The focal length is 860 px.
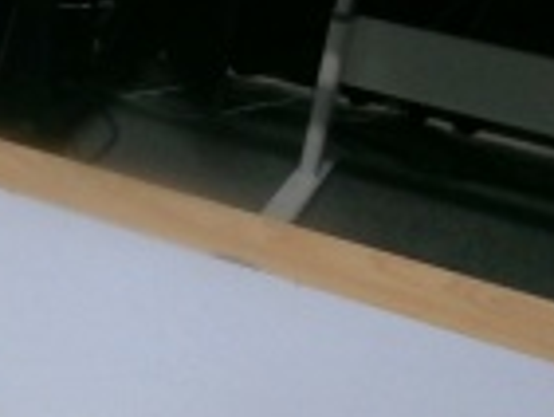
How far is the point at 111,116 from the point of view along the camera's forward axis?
2134 millimetres

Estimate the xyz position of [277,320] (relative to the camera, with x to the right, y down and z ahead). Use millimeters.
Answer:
(-2, 65, 496)

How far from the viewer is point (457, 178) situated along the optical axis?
212.6 cm

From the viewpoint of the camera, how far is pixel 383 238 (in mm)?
1829

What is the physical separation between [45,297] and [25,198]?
109 mm

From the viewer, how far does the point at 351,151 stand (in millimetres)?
2156

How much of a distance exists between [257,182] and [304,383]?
1.525 m

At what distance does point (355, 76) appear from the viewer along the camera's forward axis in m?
1.908

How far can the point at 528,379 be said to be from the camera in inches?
19.41

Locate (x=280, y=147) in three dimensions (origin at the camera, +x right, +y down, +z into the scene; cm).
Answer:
(0.0, -14.6, 213.3)

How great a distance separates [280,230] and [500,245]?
4.436 feet

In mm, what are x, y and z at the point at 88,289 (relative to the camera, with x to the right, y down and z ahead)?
(-110, 47, 486)

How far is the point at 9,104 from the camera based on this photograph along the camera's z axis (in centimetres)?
169.8

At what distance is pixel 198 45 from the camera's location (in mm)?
2243

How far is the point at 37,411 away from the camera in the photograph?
15.58 inches

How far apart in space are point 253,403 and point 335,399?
44 mm

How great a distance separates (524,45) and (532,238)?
48.8cm
